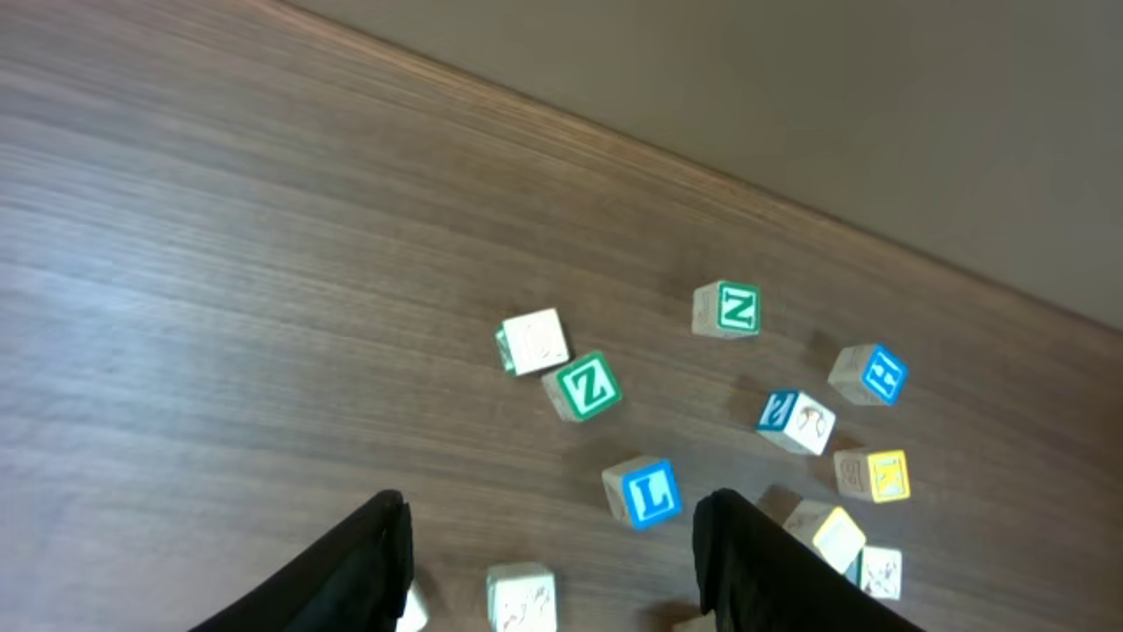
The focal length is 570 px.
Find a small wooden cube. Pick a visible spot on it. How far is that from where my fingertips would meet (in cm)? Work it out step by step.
Where the fingertips would meet: at (558, 519), depth ≈ 9.5 cm
Small wooden cube: at (727, 301), depth ≈ 34.7 cm
Ahead = object depth - fingertip depth = 34.7 - 9.5 = 25.2 cm
Right of the fingertips ≈ 10.0 cm
Down from the fingertips ≈ -4.4 cm
Total distance = √(ahead² + right² + down²) = √(25.2² + 10.0² + (-4.4)²) = 27.5 cm
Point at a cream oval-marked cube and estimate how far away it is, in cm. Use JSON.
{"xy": [820, 525], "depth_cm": 34.2}
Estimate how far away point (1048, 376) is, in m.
0.454
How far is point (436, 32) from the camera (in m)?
0.318
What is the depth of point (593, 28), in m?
0.288
